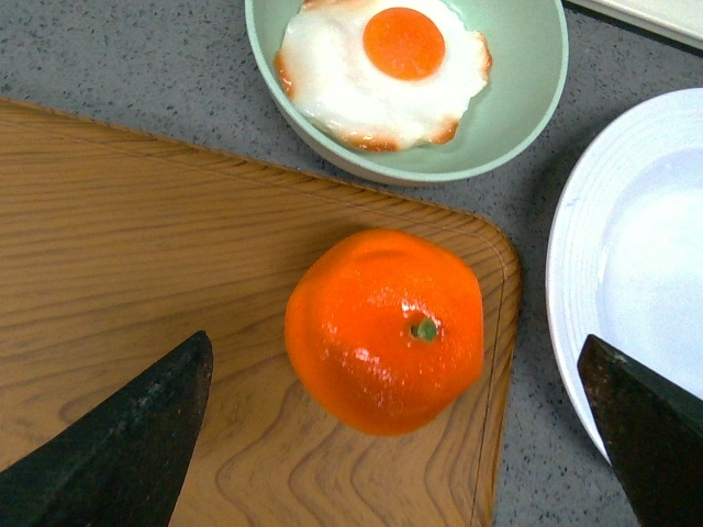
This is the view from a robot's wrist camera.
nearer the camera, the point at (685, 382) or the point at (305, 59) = The point at (305, 59)
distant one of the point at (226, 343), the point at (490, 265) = The point at (490, 265)
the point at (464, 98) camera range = 21.1 centimeters
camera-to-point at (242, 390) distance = 18.3 centimeters
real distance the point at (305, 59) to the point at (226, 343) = 12.7 centimeters
